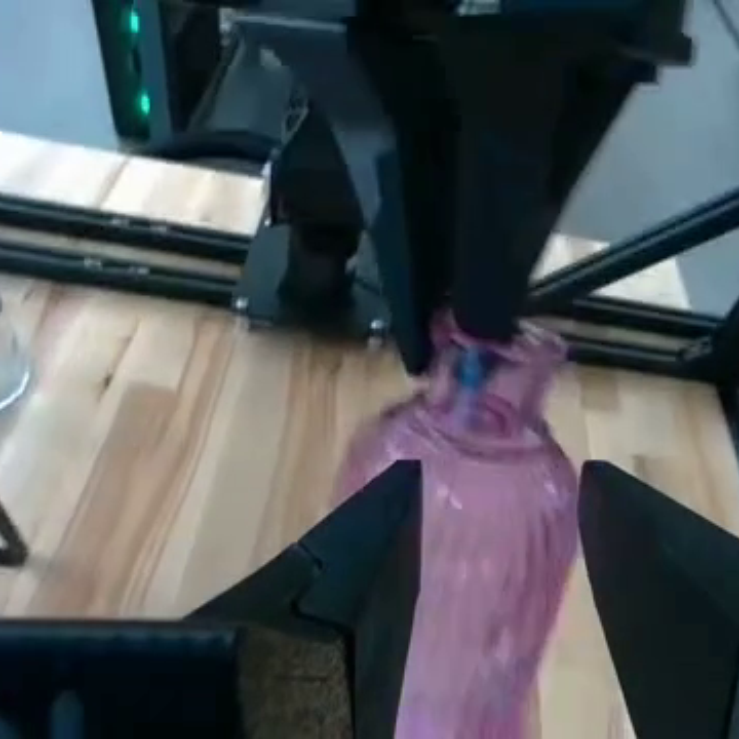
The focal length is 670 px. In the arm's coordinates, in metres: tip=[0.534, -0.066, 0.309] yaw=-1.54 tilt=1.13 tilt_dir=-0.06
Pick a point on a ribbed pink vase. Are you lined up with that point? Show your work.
Ribbed pink vase: pixel (497, 469)
Where the gripper would land if it went straight down: (454, 624)
Gap right in the picture ≈ 0.005 m
Gap up in the picture ≈ 0.023 m
Picture right, in the arm's axes = (cos(yaw), sin(yaw)) = (cos(-1.54), sin(-1.54)) = (0.031, -1.000)
Picture up, in the arm's axes = (-sin(yaw), cos(yaw)) = (1.000, 0.031)
Move = gap right × picture right + gap up × picture up = 0.005 × (0.031, -1.000) + 0.023 × (1.000, 0.031) = (0.023, -0.004) m
Goal = tip + move = (0.534, -0.066) + (0.023, -0.004) = (0.557, -0.070) m
Distance to move = √(0.023² + (-0.004)²) = 0.023 m
Lined up (within 0.02 m)? 0.023 ≥ 0.02, so no
